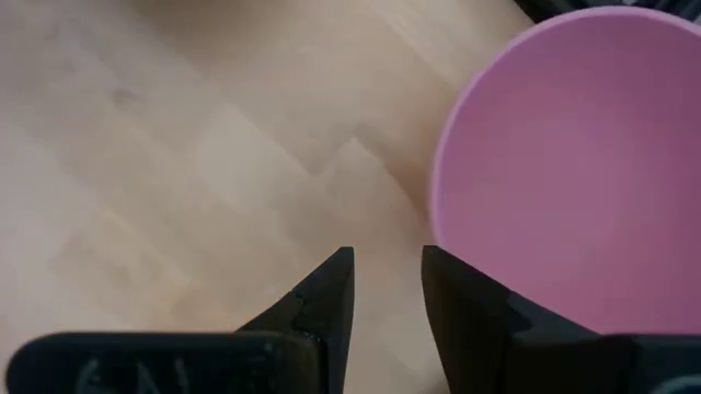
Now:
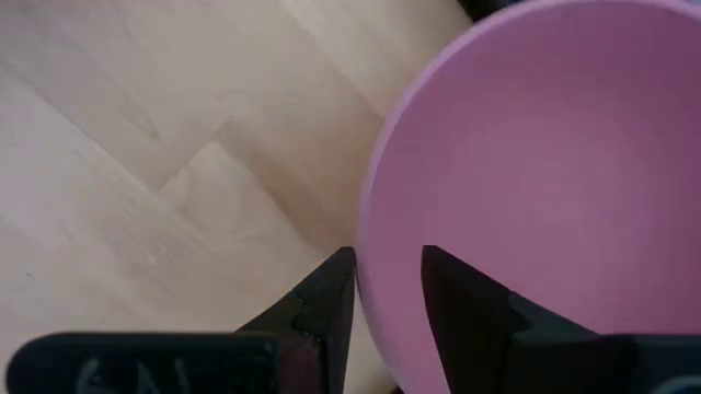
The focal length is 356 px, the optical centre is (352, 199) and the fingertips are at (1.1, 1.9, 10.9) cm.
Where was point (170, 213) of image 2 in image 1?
[328, 199]
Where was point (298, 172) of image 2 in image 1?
[414, 158]
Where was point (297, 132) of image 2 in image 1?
[412, 127]
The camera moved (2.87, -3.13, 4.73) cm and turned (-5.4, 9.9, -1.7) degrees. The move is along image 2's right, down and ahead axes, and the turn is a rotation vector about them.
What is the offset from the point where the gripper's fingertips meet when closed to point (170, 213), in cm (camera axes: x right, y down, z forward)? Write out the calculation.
In image 1: (328, 199)
Lens distortion: small
Corrected for the turn = (328, 199) rotated by (5.4, -9.9, 1.7) degrees = (265, 163)
Parallax in x = 265 − 170 = 95 px
Pixels from centre = 265 − 352 = -87 px
Depth = (focal length × move right − pixels from centre × move ahead) / parallax = (356 × 2.87 − (-87) × 4.73) / 95 = (1021.72 − (-411.51)) / 95 = 1433.23 / 95 = 15.1 cm
Right of the camera = (x − centre x) × depth / focal length = (170 − 352) × 15.1 / 356 = -7.7 cm
Down from the camera = (y − centre y) × depth / focal length = (213 − 199) × 15.1 / 356 = 0.6 cm
From the fingertips = (right, down, depth) − fingertips = (-7.7, 0.6, 15.1) − (1.1, 1.9, 10.9) = (-8.8, -1.3, 4.2) cm
Between the fingers? no
